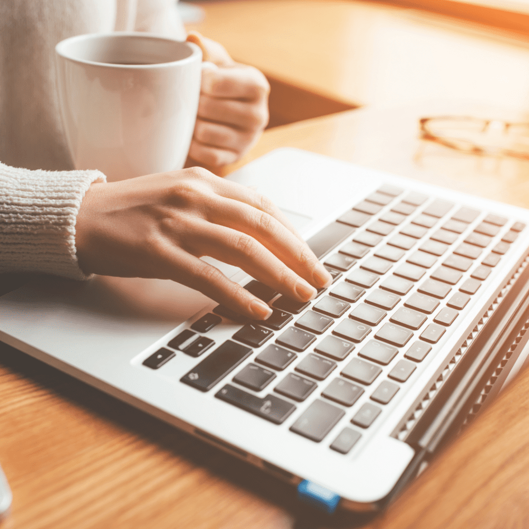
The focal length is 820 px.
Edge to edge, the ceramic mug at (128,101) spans 104 mm.
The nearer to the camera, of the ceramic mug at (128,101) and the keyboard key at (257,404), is the keyboard key.
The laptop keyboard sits 466 mm from the camera.
